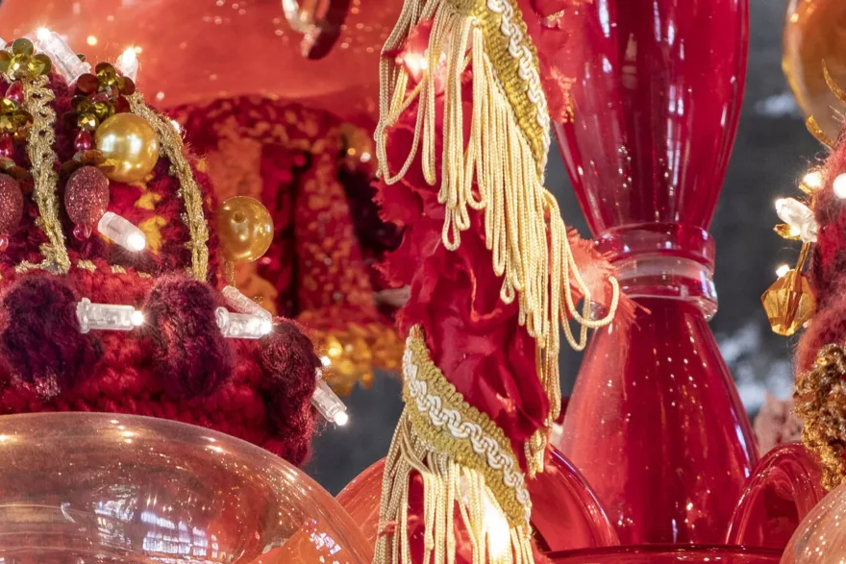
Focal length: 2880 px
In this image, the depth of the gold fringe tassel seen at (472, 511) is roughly 915 millimeters.
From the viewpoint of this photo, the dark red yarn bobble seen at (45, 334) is 917 millimeters away.
